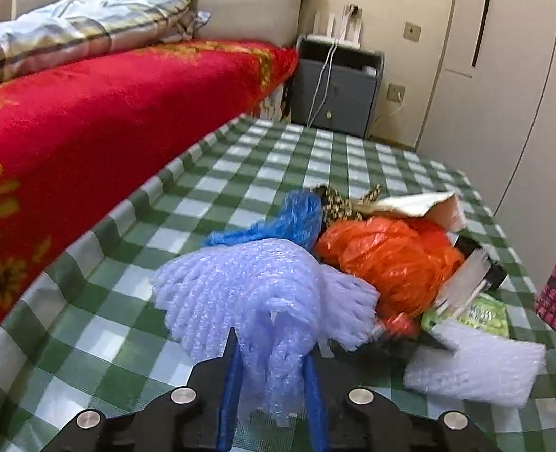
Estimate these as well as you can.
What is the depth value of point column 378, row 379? About 18.5 centimeters
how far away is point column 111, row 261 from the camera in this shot About 23.9 centimeters
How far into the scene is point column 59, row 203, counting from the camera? About 20.0 centimeters
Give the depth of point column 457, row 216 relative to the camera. About 30.3 centimeters
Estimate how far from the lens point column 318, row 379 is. About 8.3 centimeters
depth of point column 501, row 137 About 70.7 centimeters
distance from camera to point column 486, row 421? About 15.4 centimeters
